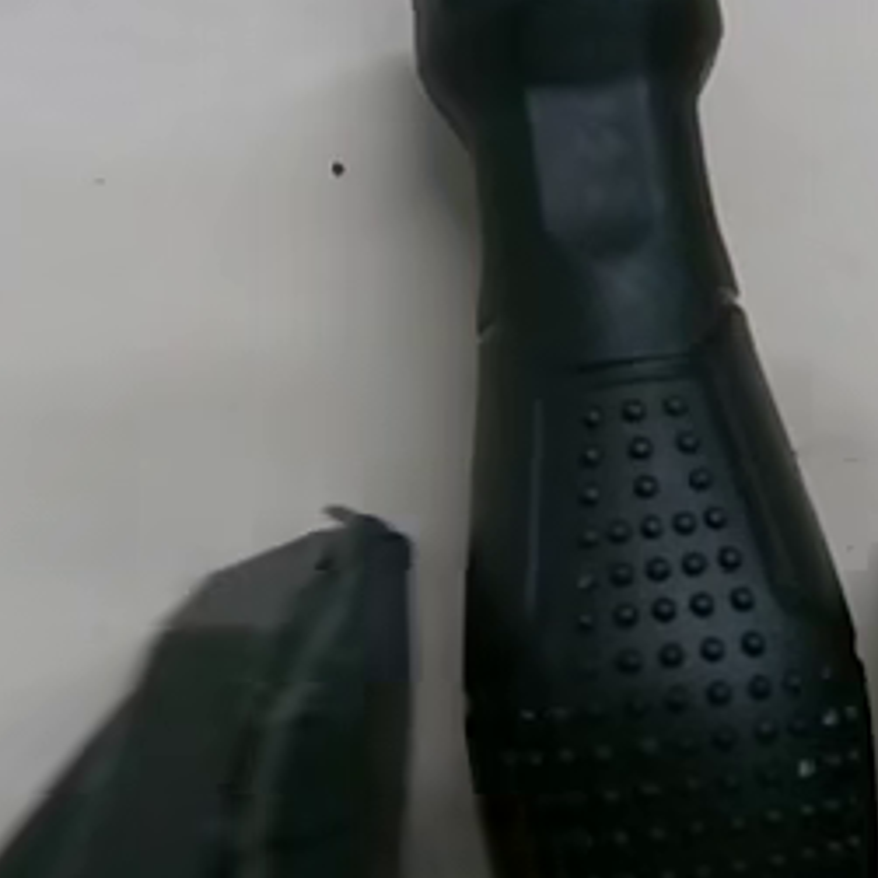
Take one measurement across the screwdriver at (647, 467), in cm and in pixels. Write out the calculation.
True span ≈ 2.2 cm
Edges: (475, 487), (791, 451)
Span in the image = √((791 − 475)² + (487 − 451)²) = 318 px
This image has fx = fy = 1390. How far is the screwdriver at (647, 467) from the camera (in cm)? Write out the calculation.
Distance from the camera = focal length × true span ÷ span in the image = 1390 × 2.2 ÷ 318 = 9.6 cm
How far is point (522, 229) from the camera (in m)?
0.091
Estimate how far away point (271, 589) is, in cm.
9.0
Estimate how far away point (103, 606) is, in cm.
10.1
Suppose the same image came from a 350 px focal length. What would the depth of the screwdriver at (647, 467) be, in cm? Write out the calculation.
Distance from the camera = focal length × true span ÷ span in the image = 350 × 2.2 ÷ 318 = 2.4 cm
